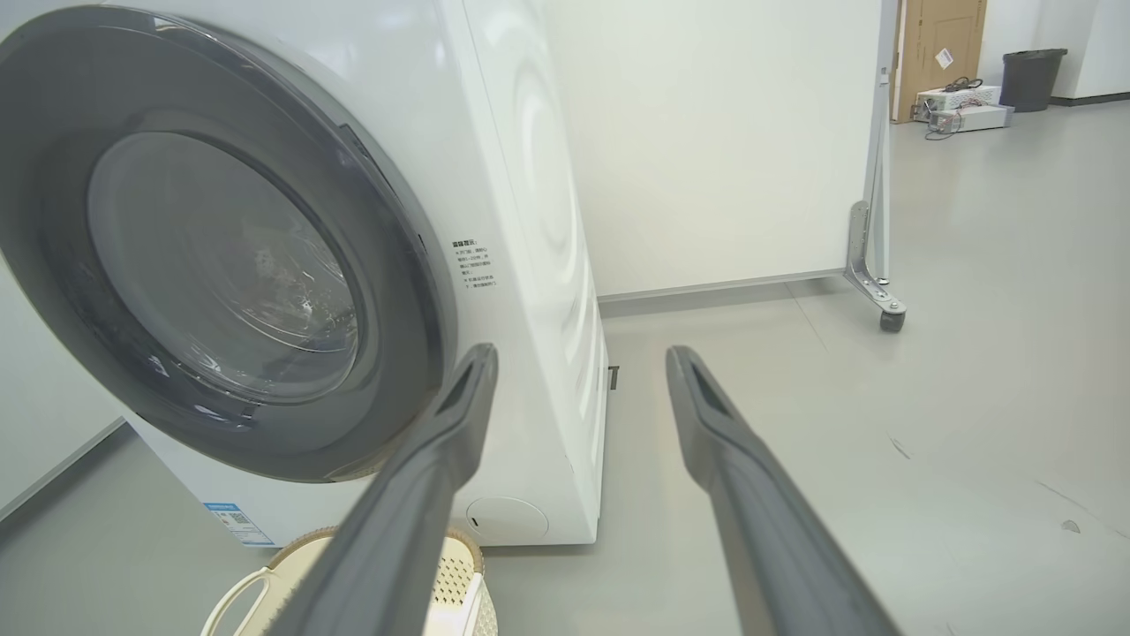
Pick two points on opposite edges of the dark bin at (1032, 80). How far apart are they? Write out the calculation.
Physical size ~ 27.5 cm
Edges: (1030, 111), (1035, 51)
Size in the image = sqrt((1035 - 1030)**2 + (111 - 51)**2) = 60 px
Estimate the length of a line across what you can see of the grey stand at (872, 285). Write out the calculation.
Physical size ~ 23.9 cm
Edges: (850, 222), (889, 331)
Size in the image = sqrt((889 - 850)**2 + (331 - 222)**2) = 116 px
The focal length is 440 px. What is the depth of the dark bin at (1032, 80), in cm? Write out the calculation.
Depth = focal length * physical size / size in the image = 440 * 27.5 / 60 = 201.7 cm
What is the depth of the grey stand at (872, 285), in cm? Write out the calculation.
Depth = focal length * physical size / size in the image = 440 * 23.9 / 116 = 90.7 cm
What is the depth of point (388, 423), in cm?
41.8
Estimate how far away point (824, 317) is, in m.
0.92
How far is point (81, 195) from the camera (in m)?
0.38
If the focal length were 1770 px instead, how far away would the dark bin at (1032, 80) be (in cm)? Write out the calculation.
Depth = focal length * physical size / size in the image = 1770 * 27.5 / 60 = 811.2 cm
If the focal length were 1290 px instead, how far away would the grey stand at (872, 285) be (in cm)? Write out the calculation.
Depth = focal length * physical size / size in the image = 1290 * 23.9 / 116 = 265.8 cm
